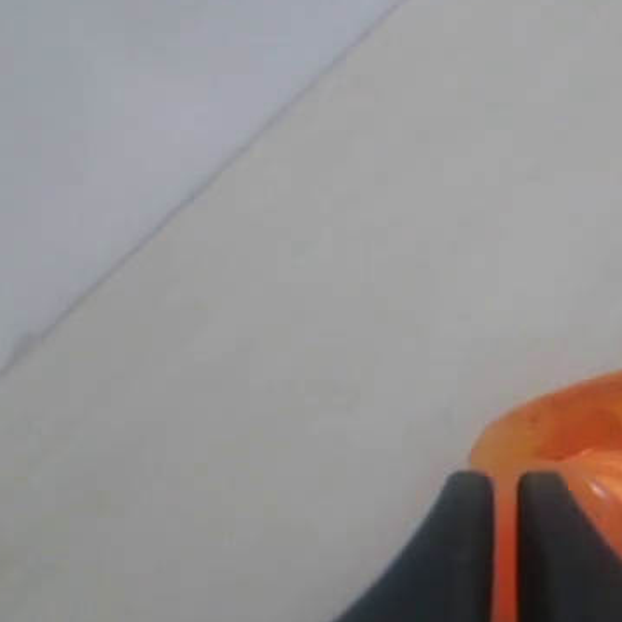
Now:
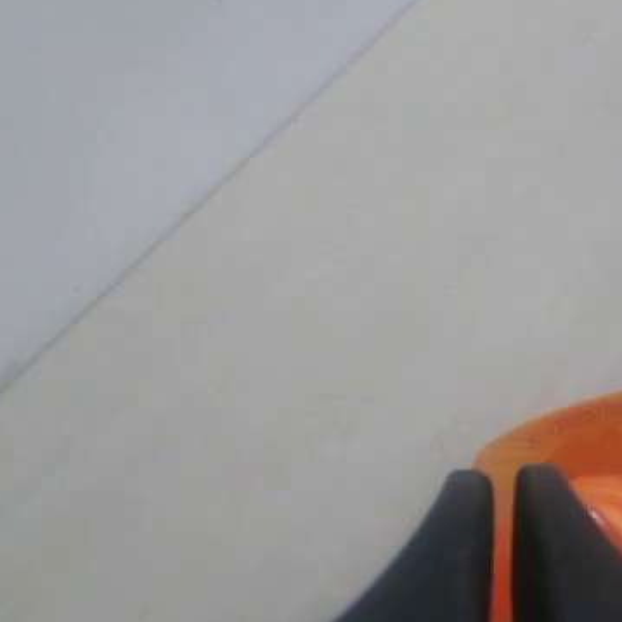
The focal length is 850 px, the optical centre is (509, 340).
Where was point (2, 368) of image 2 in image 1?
[15, 341]
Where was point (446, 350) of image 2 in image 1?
[448, 326]
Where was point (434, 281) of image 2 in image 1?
[436, 259]
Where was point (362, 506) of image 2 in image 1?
[368, 476]
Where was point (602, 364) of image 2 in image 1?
[599, 340]
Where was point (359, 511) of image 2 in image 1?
[364, 481]
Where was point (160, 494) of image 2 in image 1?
[171, 464]
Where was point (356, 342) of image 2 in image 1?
[360, 318]
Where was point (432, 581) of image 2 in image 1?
on the gripper
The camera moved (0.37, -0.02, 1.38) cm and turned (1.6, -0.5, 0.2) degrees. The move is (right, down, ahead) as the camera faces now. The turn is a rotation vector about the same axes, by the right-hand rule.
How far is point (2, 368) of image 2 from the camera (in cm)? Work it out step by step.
In image 1: (15, 341)
Lens distortion: too large to triangulate
Estimated depth ≈ 46.2 cm
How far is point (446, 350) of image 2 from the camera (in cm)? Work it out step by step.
In image 1: (448, 326)
Lens distortion: small
With the camera's turn undone = (448, 326) rotated by (-1.6, 0.5, -0.2) degrees = (455, 350)
Shift in x = 455 − 446 = 9 px, too small to triangulate
Estimated depth ≈ 44.2 cm
